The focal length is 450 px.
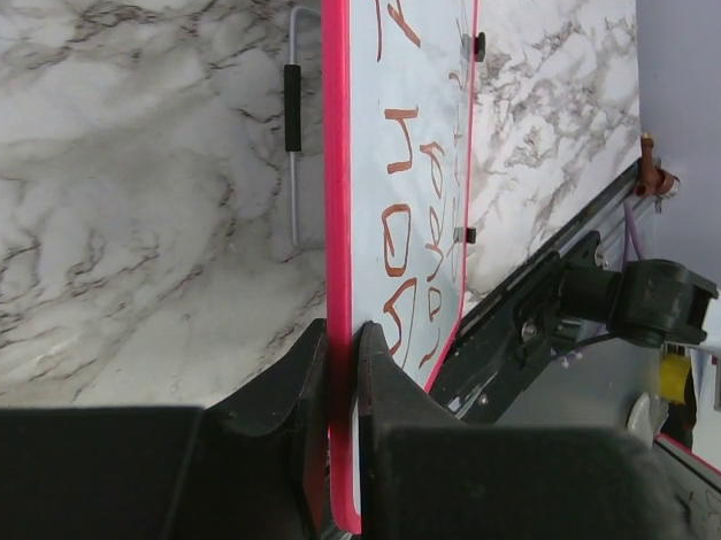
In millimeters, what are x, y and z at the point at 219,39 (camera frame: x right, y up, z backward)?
(-80, 131, -256)

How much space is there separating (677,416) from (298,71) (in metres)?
1.034

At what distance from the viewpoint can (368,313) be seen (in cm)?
14.2

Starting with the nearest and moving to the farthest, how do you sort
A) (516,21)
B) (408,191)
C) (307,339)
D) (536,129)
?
(307,339) < (408,191) < (516,21) < (536,129)

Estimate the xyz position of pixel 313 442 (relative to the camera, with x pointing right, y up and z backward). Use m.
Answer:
(-0.011, -0.039, -0.101)

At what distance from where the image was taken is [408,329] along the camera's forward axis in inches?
7.64

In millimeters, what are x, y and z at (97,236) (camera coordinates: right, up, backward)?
(-136, 18, -231)

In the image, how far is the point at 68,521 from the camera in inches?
1.16

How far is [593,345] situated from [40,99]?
67.9cm

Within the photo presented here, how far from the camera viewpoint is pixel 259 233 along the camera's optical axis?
0.952ft

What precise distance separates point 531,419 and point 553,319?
5.12 inches

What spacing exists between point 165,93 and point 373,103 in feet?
0.516

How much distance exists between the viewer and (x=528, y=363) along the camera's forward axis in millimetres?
530

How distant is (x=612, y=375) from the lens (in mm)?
707

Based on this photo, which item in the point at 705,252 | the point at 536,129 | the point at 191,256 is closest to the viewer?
the point at 191,256

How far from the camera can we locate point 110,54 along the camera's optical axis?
224 mm

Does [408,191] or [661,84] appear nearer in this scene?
[408,191]

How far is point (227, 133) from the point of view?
0.876 feet

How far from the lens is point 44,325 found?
0.729 ft

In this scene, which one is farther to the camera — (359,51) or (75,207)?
(75,207)

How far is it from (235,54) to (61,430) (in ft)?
0.894

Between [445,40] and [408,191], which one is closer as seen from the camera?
[408,191]

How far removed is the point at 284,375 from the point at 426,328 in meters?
0.141
